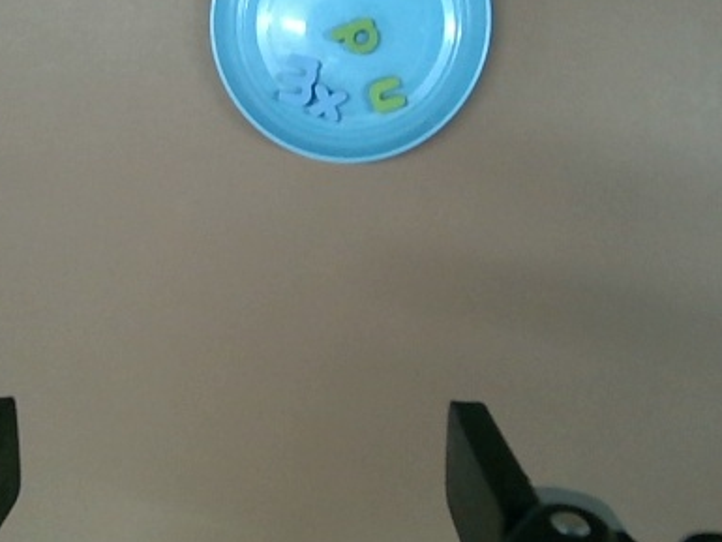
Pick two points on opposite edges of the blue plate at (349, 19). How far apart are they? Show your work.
Actual span ≈ 19.6 cm
Edge pixels: (212, 20), (490, 20)
Apparent span = 490 − 212 = 278 px
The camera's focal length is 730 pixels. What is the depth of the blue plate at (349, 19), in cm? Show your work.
Depth = focal length × actual span ÷ apparent span = 730 × 19.6 ÷ 278 = 51.5 cm
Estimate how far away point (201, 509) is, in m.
0.60
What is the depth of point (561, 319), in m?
0.55
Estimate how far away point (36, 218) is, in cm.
58.3
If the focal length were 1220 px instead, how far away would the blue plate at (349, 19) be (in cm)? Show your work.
Depth = focal length × actual span ÷ apparent span = 1220 × 19.6 ÷ 278 = 86.0 cm
